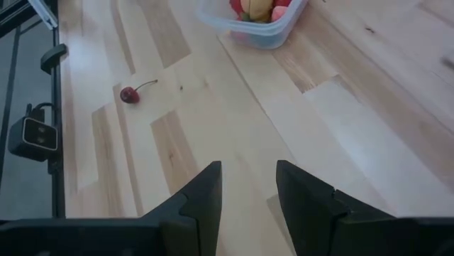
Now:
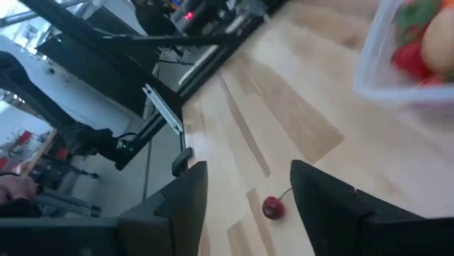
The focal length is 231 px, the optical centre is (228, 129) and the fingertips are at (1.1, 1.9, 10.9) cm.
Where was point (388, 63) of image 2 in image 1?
[228, 2]
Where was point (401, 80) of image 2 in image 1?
[230, 15]
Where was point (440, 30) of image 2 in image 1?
out of view
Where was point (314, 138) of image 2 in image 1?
[172, 49]
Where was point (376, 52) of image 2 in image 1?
out of view
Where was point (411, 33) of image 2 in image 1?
out of view
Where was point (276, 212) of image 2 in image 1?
[131, 98]
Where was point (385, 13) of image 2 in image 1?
out of view
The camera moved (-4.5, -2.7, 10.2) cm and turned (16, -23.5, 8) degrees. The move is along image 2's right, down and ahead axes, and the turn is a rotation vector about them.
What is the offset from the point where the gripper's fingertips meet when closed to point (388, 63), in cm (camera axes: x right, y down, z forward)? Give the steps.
In image 1: (228, 2)
Lens distortion: small
With the camera's turn undone = (228, 2) rotated by (-16, 23.5, -8) degrees = (310, 66)
Disparity in x = 310 − 388 = -78 px
Pixels from centre = 310 − 228 = 82 px
Depth = (focal length × move right − pixels from centre × move ahead) / disparity = (231 × (-4.5) − 82 × 10.2) / (-78) = (-1039.5 − 836.4) / (-78) = -1875.9 / (-78) = 24.1 cm
Right of the camera ≈ 16.9 cm
Down from the camera ≈ -7.0 cm
From the fingertips = (right, down, depth) − fingertips = (16.9, -7.0, 24.1) − (1.1, 1.9, 10.9) = (15.8, -8.9, 13.2) cm
Between the fingers? no
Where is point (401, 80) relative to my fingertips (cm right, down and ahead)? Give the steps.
In image 1: (230, 15)
Lens distortion: small
With the camera's turn undone = (230, 15) rotated by (-16, 23.5, -8) degrees = (314, 76)
Disparity in x = 314 − 401 = -87 px
Pixels from centre = 314 − 228 = 86 px
Depth = (focal length × move right − pixels from centre × move ahead) / disparity = (231 × (-4.5) − 86 × 10.2) / (-87) = (-1039.5 − 877.2) / (-87) = -1916.7 / (-87) = 22.0 cm
Right of the camera ≈ 16.7 cm
Down from the camera ≈ -4.8 cm
From the fingertips = (right, down, depth) − fingertips = (16.7, -4.8, 22.0) − (1.1, 1.9, 10.9) = (15.6, -6.7, 11.1) cm
Between the fingers? no
